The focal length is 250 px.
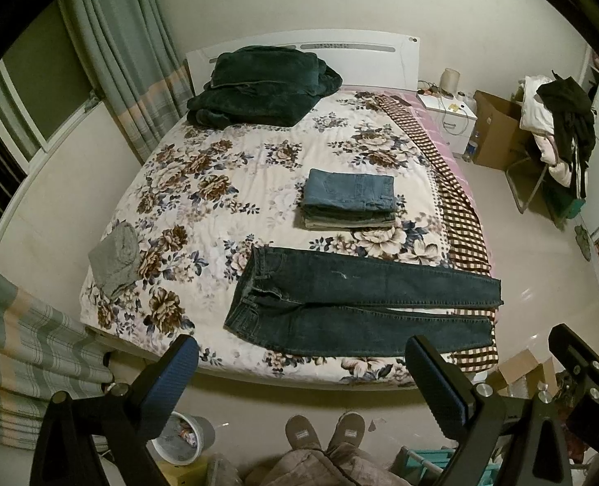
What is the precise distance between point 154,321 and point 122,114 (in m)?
1.27

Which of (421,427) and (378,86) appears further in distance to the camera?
(378,86)

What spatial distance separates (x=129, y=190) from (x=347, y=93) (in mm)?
1490

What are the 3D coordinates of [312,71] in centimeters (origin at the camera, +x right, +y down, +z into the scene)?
(8.3, -112.1, 135.8)

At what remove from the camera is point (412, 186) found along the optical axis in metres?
0.93

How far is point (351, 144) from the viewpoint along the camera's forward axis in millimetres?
1132

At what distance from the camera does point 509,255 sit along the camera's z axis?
123.5 centimetres

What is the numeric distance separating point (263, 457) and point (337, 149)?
145.5 centimetres

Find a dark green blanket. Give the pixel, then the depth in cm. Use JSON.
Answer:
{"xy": [258, 87], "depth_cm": 123.2}

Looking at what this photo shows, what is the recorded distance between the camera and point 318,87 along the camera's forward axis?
1.40 meters

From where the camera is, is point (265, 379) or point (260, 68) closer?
point (265, 379)

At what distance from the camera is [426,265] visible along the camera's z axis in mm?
739

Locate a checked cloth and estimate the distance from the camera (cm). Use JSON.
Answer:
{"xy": [458, 214], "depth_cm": 82.7}

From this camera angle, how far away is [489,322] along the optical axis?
618 millimetres

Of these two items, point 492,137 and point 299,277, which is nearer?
point 299,277

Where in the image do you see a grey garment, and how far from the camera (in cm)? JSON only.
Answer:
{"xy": [116, 259], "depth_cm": 83.1}

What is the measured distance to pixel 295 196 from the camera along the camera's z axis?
96.1 centimetres

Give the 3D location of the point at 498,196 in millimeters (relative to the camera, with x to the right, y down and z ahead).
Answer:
(1557, -401, 1500)

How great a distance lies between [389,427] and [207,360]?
83.7 centimetres

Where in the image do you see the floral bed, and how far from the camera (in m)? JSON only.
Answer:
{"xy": [200, 197], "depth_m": 1.010}

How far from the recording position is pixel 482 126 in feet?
4.79

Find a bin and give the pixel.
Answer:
(184, 437)
